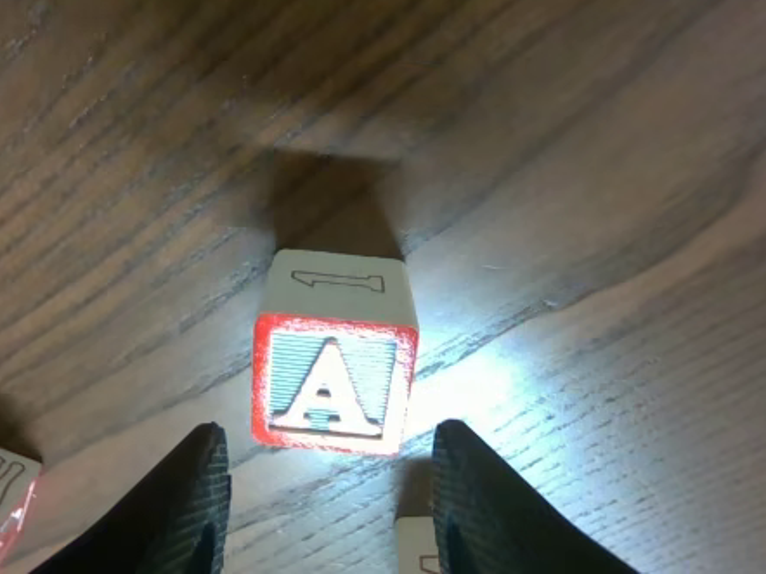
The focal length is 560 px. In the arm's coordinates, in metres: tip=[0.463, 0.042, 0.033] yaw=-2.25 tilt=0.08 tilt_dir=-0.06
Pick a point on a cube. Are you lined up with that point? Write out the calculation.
Cube: pixel (335, 340)
Where the gripper would land: (326, 416)
Offset right in the picture: about 0.001 m
Offset up in the picture: about 0.016 m
Picture right, in the arm's axes = (cos(yaw), sin(yaw)) = (cos(-2.25), sin(-2.25)) = (-0.628, -0.778)
Picture up, in the arm's axes = (-sin(yaw), cos(yaw)) = (0.778, -0.628)
Move = offset right * picture right + offset up * picture up = 0.001 * (-0.628, -0.778) + 0.016 * (0.778, -0.628) = (0.012, -0.011) m
Goal = tip + move = (0.463, 0.042) + (0.012, -0.011) = (0.475, 0.031) m
Length of the move = sqrt(0.012^2 + (-0.011)^2) = 0.016 m
Lined up (within 0.02 m)? 0.016 < 0.02, so yes
